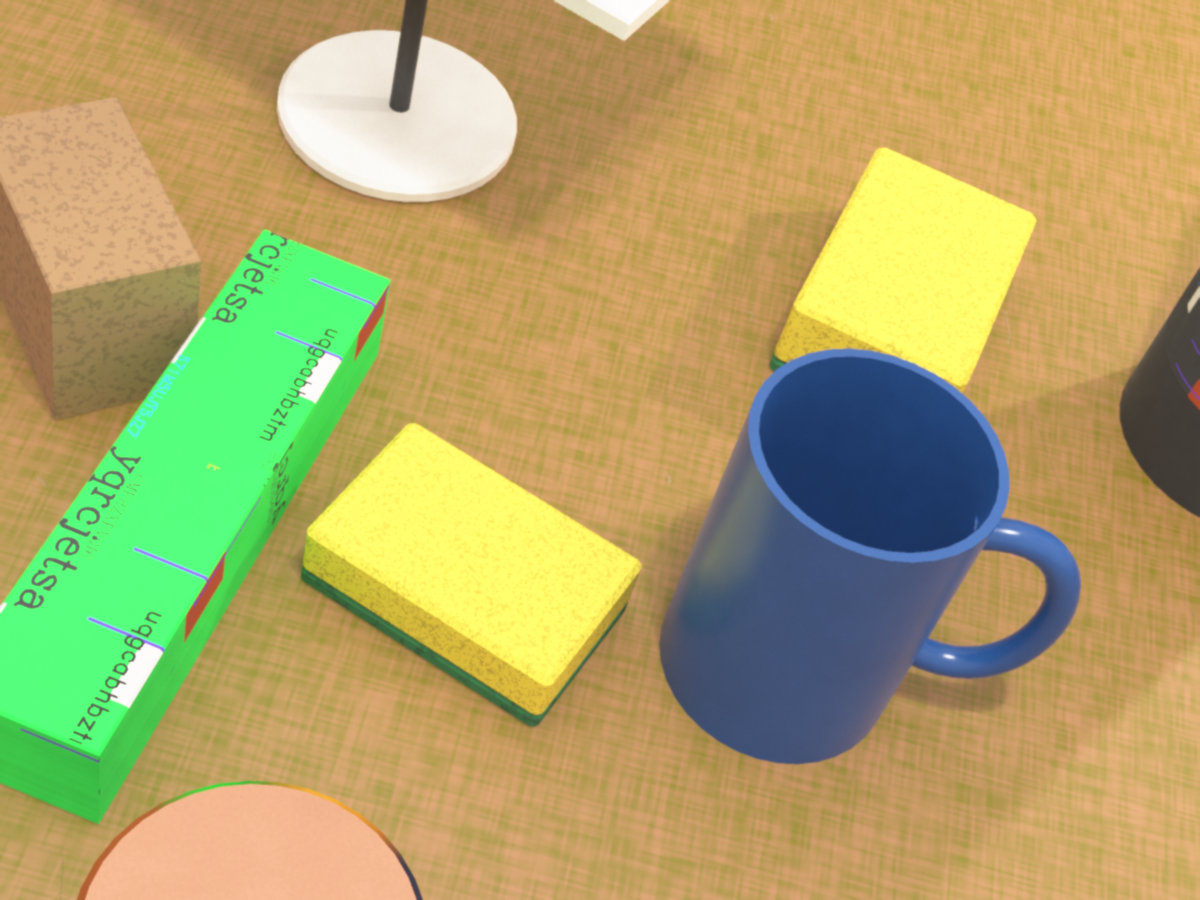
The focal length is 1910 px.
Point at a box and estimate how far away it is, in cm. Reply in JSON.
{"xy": [177, 520], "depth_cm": 54.5}
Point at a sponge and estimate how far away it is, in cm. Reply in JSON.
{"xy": [910, 271], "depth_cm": 68.1}
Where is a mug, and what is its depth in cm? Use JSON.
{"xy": [825, 606], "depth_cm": 52.0}
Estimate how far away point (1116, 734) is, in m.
0.61
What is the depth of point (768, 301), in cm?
70.7
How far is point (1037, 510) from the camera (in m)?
0.67
